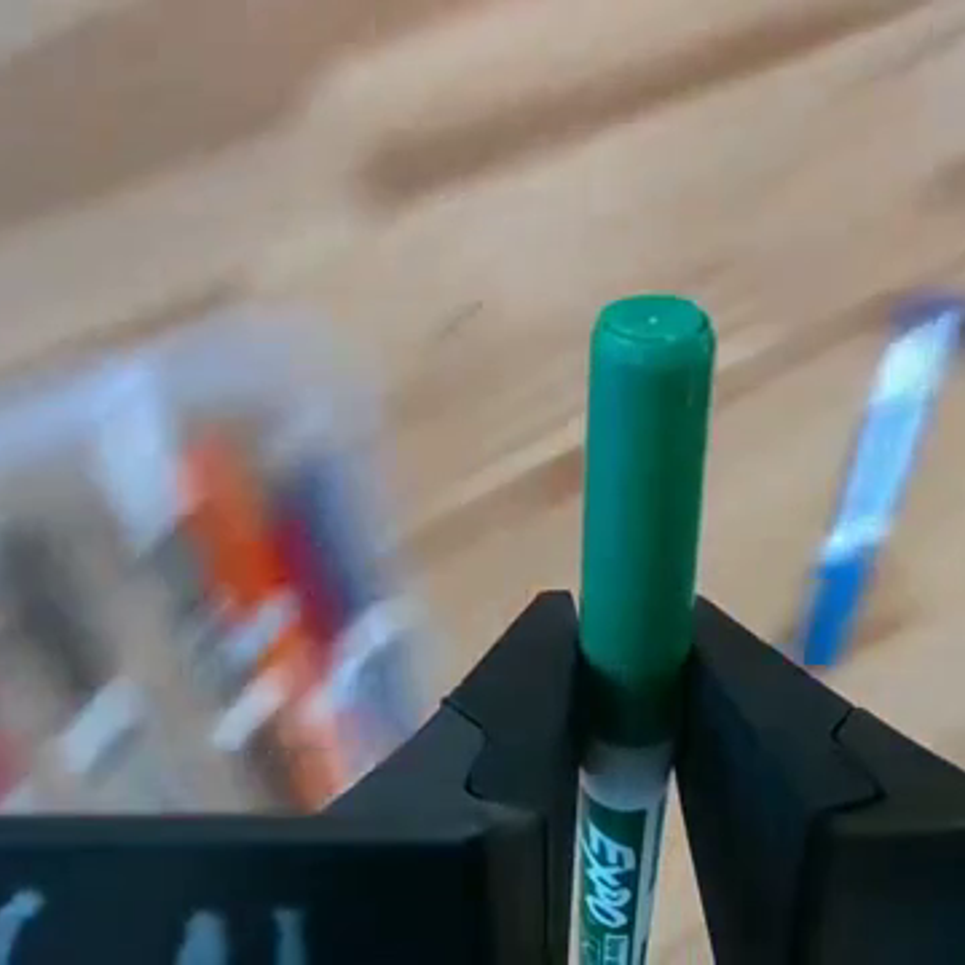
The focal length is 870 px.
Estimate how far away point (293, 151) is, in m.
0.24
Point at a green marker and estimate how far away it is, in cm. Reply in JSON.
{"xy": [650, 347], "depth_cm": 7.1}
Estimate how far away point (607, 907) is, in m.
0.10
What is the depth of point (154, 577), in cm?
24.0
